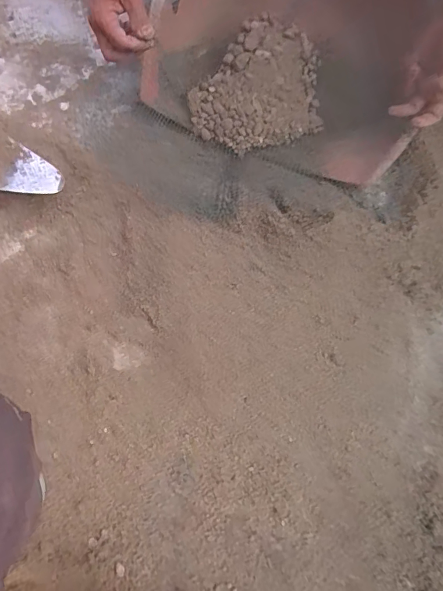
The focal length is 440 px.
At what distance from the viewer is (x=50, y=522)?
507mm

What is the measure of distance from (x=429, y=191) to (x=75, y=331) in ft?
1.74

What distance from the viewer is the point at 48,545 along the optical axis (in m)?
0.50

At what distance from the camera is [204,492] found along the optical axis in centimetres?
54.2

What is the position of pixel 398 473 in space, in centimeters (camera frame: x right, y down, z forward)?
(21.1, 21.4, 58.5)

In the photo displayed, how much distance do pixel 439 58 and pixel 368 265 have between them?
0.27 m

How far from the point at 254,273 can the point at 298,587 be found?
14.41 inches

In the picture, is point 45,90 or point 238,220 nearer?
point 238,220

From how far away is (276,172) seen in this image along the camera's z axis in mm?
641

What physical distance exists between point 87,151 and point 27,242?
0.550 feet

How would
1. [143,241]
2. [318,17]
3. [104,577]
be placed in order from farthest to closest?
[318,17], [143,241], [104,577]

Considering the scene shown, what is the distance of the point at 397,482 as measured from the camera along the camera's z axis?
0.58m

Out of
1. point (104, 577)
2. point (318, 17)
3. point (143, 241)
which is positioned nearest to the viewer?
point (104, 577)

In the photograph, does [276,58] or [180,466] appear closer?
[180,466]

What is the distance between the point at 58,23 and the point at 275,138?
423 mm

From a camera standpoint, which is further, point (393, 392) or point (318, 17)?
point (318, 17)

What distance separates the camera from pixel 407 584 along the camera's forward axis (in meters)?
0.55

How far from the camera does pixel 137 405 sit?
1.810ft

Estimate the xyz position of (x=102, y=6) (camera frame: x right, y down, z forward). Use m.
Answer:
(-0.147, -0.355, 0.495)

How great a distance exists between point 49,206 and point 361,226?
0.42 m

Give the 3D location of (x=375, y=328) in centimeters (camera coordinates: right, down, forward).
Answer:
(20.1, 4.1, 62.0)

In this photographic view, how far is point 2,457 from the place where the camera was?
0.17 metres

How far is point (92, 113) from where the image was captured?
0.65m
